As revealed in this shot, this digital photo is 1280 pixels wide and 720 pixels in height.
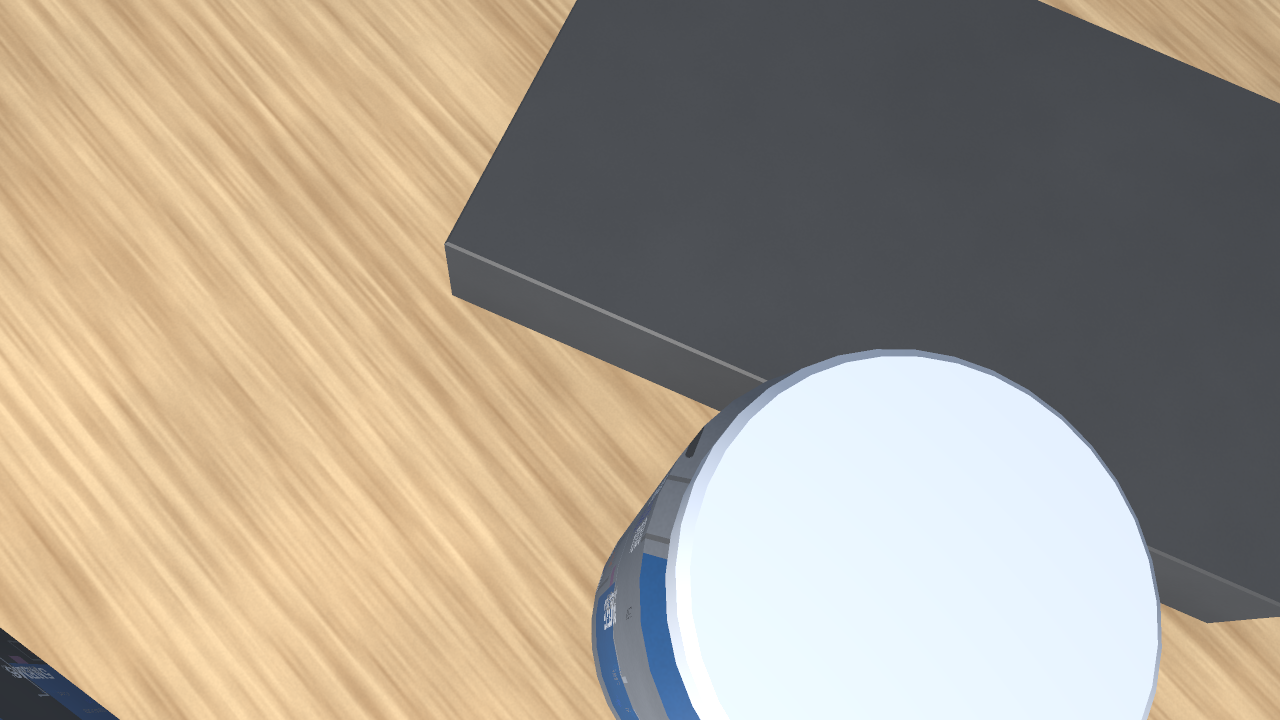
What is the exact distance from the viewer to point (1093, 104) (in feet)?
1.039

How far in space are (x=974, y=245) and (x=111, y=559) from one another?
26.5 cm

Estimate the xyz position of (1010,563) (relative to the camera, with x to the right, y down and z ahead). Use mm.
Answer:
(61, 33, 162)

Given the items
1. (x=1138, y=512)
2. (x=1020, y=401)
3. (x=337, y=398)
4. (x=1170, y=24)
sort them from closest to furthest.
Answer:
1. (x=1020, y=401)
2. (x=1138, y=512)
3. (x=337, y=398)
4. (x=1170, y=24)

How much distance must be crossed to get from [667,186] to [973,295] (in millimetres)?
96

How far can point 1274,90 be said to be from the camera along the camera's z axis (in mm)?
379

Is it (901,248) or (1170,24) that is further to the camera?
(1170,24)

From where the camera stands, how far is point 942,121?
1.009ft

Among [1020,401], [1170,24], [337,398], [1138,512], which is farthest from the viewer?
[1170,24]

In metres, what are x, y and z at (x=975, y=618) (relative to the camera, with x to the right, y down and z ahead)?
(0.054, 0.042, 0.158)

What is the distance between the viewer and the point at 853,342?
28.0 centimetres

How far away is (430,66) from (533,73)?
3.5 centimetres

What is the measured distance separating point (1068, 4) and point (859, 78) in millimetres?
129

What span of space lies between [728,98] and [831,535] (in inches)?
7.01

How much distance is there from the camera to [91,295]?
298 millimetres

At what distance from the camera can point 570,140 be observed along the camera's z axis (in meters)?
0.289

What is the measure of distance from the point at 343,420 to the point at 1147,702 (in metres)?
0.222

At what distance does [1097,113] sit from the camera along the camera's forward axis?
31.6 centimetres

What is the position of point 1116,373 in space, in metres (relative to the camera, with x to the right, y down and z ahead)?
(0.139, 0.004, 0.287)

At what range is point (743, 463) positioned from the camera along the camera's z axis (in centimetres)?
16.1

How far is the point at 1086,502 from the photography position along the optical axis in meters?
0.167

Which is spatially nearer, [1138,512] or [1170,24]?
[1138,512]
